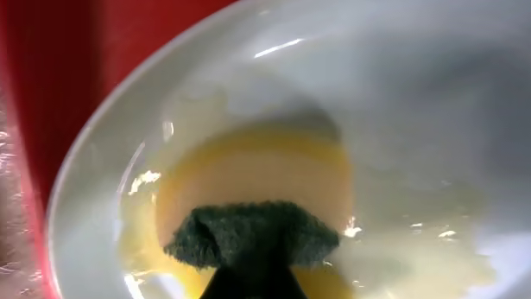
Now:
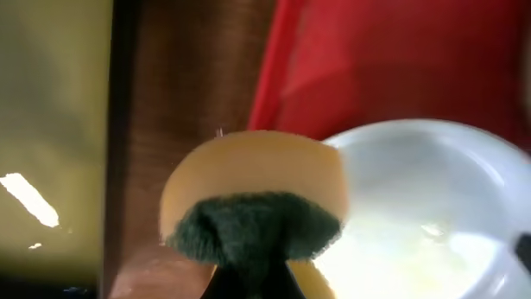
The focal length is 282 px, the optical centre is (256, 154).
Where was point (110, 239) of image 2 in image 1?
out of view
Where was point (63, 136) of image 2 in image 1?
out of view
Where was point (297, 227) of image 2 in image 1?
on the gripper
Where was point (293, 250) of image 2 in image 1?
on the gripper
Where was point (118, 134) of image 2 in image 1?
out of view
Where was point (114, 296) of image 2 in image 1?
out of view
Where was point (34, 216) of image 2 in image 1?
out of view
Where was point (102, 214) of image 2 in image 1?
out of view
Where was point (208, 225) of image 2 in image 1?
on the gripper
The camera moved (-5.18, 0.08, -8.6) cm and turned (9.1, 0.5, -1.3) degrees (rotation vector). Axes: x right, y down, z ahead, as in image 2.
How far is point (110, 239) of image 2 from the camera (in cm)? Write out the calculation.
Same point in image 1: out of view, so can't triangulate
Estimated depth ~ 18.4 cm
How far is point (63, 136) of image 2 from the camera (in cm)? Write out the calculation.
Same point in image 1: out of view, so can't triangulate
Estimated depth ~ 16.0 cm
